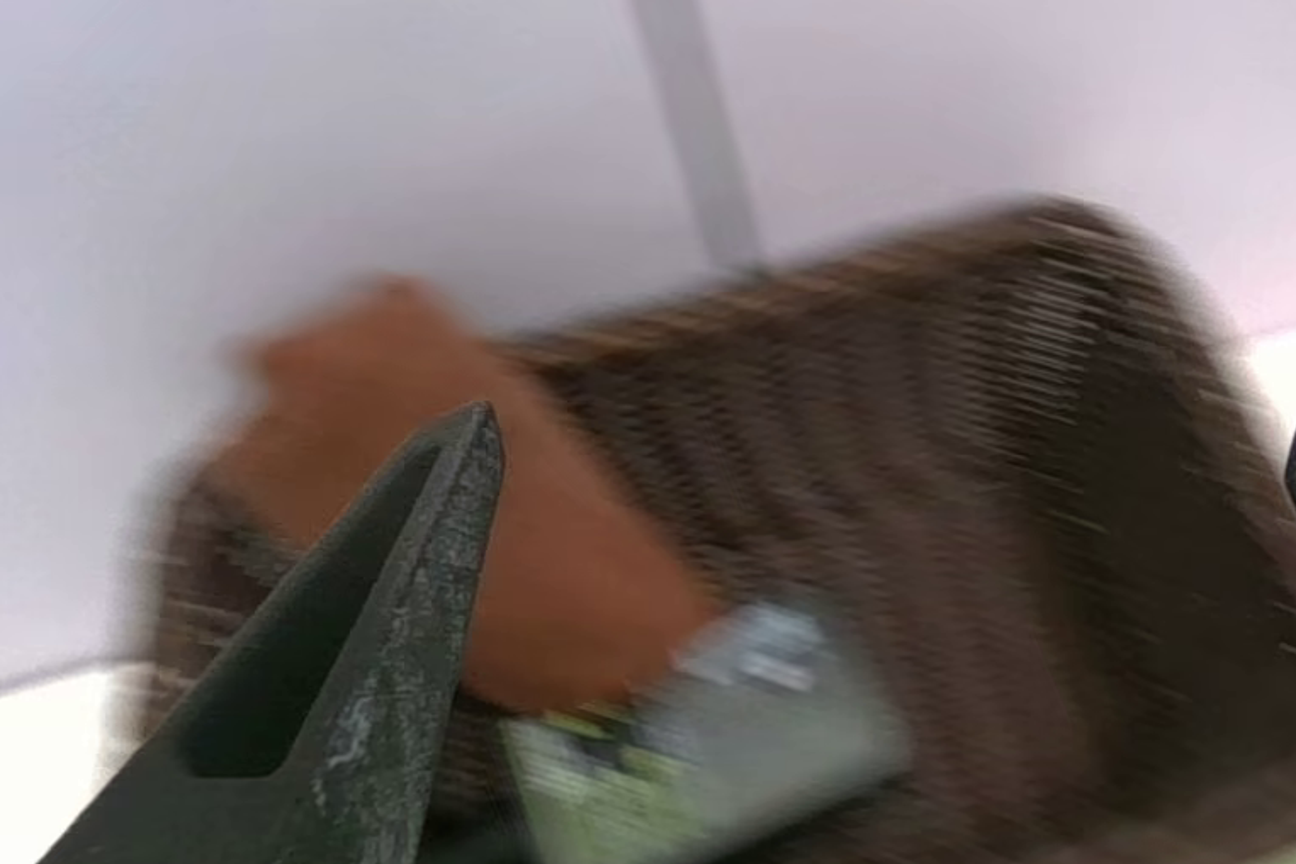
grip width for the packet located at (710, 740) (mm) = 52
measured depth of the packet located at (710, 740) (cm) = 31
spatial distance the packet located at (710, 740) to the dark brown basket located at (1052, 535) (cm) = 13
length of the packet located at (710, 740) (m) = 0.11
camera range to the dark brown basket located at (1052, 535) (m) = 0.36
